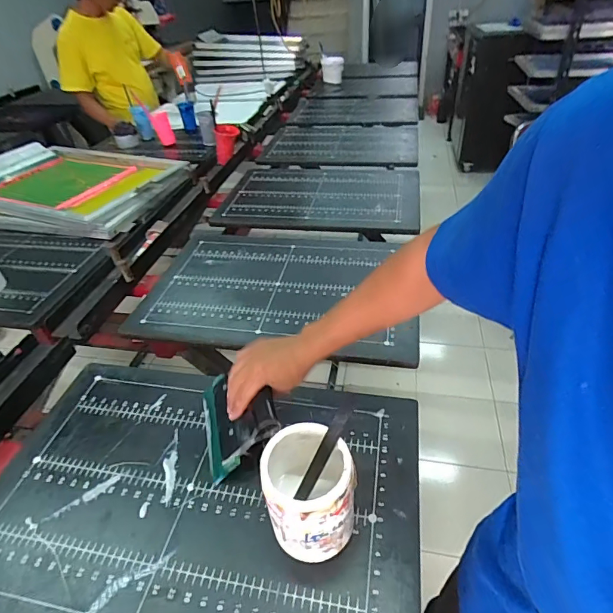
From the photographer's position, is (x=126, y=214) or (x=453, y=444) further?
(x=453, y=444)

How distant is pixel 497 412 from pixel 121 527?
1.59m

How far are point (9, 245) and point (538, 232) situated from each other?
141.1 cm

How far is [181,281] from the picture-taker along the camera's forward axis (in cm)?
99.3

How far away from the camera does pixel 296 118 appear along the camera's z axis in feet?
7.23

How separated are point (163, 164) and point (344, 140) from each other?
0.75 m

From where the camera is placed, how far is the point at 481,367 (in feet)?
6.44

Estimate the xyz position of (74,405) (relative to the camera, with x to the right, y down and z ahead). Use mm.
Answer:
(-404, 173, 718)

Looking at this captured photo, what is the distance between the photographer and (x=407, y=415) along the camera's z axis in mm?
648

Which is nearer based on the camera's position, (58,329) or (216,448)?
(216,448)

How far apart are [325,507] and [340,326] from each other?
0.22m

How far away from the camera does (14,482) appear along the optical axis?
606 mm

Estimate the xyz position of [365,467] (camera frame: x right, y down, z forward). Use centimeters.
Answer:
(8.2, 22.5, 57.8)

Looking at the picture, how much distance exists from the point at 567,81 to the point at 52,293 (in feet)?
7.97

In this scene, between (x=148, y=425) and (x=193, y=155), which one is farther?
(x=193, y=155)

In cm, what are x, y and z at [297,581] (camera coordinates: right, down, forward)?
(-1.0, 31.9, 47.9)

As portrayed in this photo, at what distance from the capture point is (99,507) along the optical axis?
566 mm

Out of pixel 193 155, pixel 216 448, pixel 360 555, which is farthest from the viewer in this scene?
pixel 193 155

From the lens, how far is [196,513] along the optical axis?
1.804 feet

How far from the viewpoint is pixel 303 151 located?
5.611 ft

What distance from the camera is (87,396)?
0.73 metres

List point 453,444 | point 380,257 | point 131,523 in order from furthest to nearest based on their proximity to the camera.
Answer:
point 453,444
point 380,257
point 131,523

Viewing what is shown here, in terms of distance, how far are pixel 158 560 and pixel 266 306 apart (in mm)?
510
